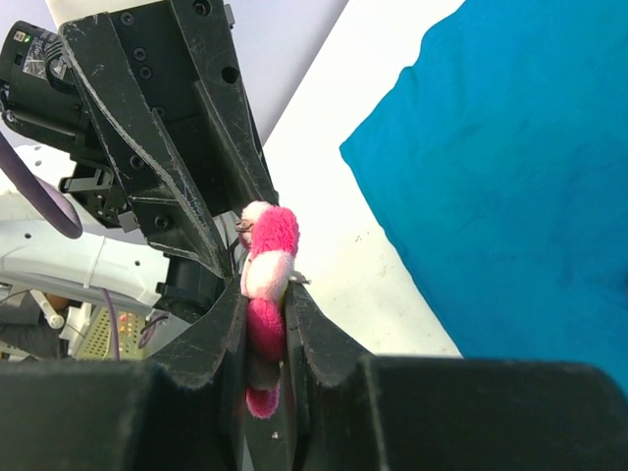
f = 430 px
[INFO] the point at (x=24, y=394) observed depth: 3 centimeters
[INFO] the point at (x=544, y=347) z distance from camera: 30 centimeters
[INFO] further back: the point at (x=280, y=287) or the point at (x=80, y=213): The point at (x=80, y=213)
[INFO] the point at (x=174, y=127) camera distance: 19 centimeters
[INFO] nearer to lens (the point at (x=540, y=188) / the point at (x=281, y=414)): The point at (x=540, y=188)
[INFO] dist the point at (x=80, y=213) to the point at (x=281, y=414): 31 centimeters
